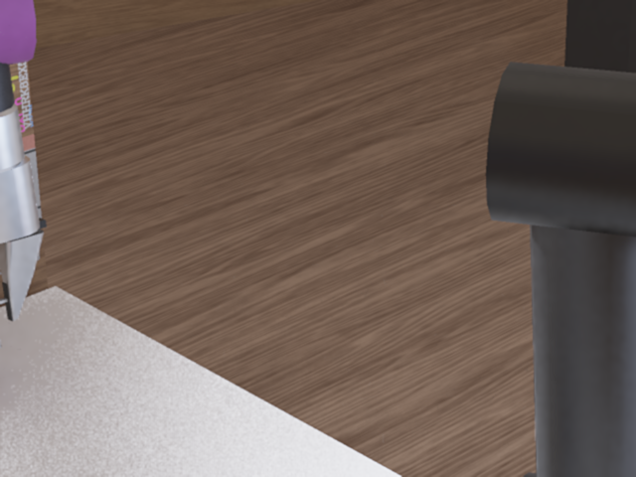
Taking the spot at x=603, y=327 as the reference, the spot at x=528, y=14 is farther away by 3.74 m.
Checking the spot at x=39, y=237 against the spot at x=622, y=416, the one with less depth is the spot at x=622, y=416.
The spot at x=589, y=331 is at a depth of 1.07 m.
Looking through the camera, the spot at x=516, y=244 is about 3.54 m away.
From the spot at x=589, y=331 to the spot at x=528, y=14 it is 3.82 m.
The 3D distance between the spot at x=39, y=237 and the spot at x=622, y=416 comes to 0.45 m.
